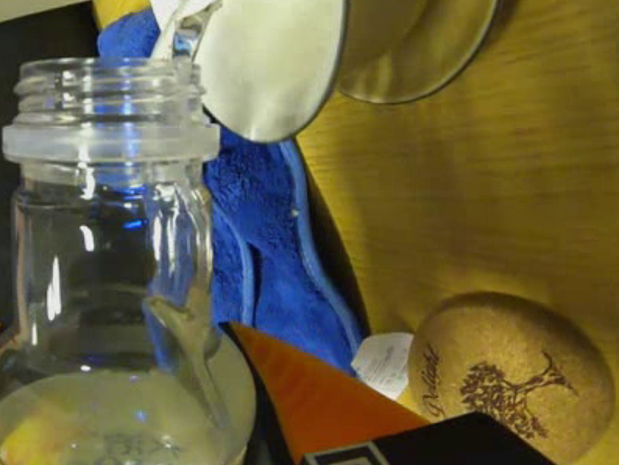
Query: In this picture, how far from the camera is pixel (136, 345)? (in m)
Result: It's roughly 0.089 m from the lens.
Query: Measure the straight-line distance from pixel (462, 431) to pixel (220, 459). (in m)
Result: Around 0.048 m.
Query: camera to pixel (396, 234) distance pls
(in m)
Result: About 0.210 m from the camera.
Query: whether pixel (262, 225) is farther from the viewer than pixel (462, 431)
Answer yes or no.
Result: yes
Query: Pixel (220, 459) and pixel (454, 211): how much farther off is the second one? (in m)
Result: Depth difference is 0.085 m.
